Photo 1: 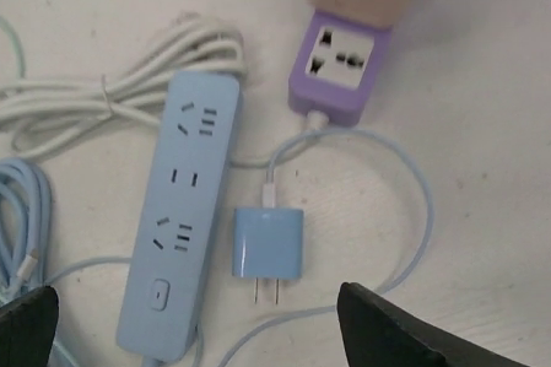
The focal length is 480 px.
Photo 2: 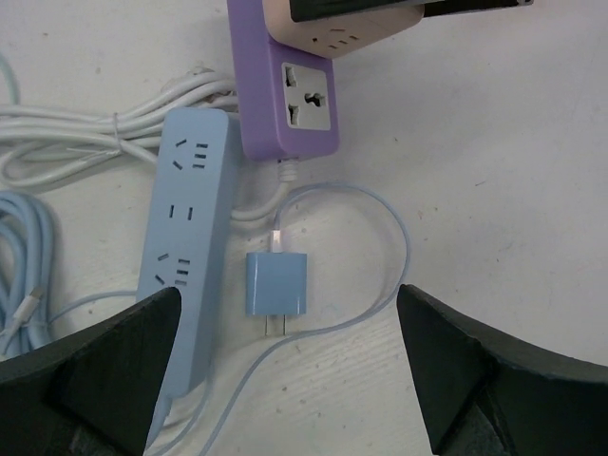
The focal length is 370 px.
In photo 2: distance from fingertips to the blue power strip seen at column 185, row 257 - 107 mm
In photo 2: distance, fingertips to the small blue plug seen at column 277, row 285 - 102 mm
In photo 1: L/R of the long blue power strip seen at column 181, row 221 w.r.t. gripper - left
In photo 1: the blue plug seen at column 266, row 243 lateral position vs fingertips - 33 mm right
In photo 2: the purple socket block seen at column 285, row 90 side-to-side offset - 4 mm left
